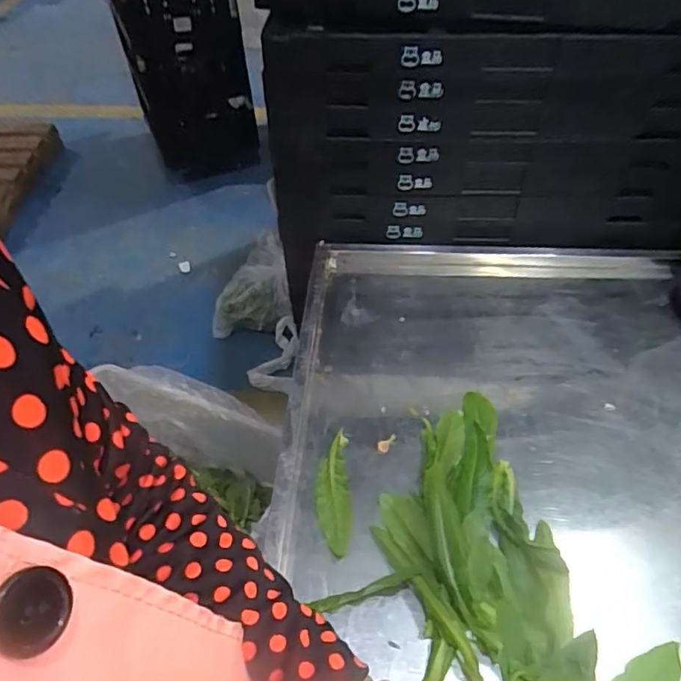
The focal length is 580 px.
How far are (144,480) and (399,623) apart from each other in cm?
28.8

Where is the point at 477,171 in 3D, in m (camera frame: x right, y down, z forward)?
(0.184, -0.220, 0.795)

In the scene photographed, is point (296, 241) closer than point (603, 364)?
No

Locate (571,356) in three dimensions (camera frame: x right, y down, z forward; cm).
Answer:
(29.5, 2.3, 72.8)

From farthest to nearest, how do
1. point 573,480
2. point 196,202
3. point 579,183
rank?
point 196,202
point 579,183
point 573,480

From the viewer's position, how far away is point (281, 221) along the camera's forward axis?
88.3 cm

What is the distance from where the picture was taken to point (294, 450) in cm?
61.4

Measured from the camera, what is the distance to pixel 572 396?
67.8 centimetres

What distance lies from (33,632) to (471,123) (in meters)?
0.732

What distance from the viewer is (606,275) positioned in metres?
0.853

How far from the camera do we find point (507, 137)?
0.760 metres

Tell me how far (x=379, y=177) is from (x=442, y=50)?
169 mm

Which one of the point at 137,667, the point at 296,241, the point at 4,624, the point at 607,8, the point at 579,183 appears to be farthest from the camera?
the point at 296,241

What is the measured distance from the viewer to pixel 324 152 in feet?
2.594

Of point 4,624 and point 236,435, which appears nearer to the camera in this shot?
point 4,624

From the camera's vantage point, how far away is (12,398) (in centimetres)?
16.7

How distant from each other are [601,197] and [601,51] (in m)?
0.192

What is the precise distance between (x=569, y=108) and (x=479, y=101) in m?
0.111

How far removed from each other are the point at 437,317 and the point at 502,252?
0.148 metres

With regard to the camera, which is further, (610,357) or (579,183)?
(579,183)

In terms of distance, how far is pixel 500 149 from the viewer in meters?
0.774

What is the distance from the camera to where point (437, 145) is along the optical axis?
77.8 centimetres

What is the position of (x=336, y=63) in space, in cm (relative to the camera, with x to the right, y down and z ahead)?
(-0.2, -30.9, 69.9)
